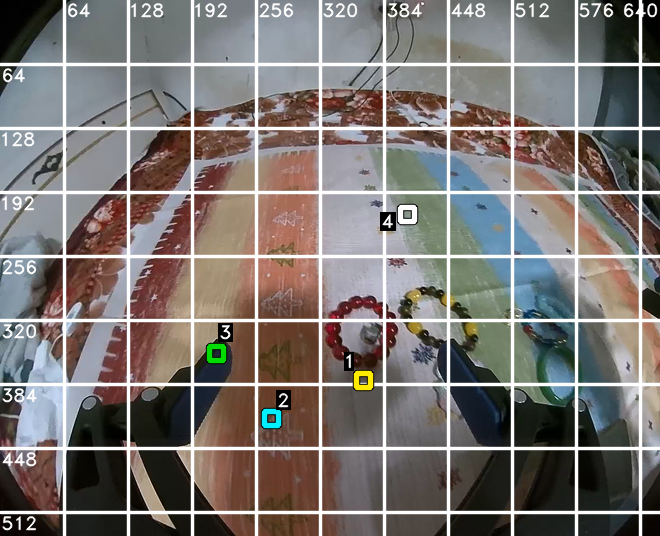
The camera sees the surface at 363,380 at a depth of 7.9 in.
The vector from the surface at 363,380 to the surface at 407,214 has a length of 9.8 in.
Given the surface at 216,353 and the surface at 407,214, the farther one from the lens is the surface at 407,214.
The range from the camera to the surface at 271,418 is 6.9 in.
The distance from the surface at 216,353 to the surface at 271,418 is 4.7 in.
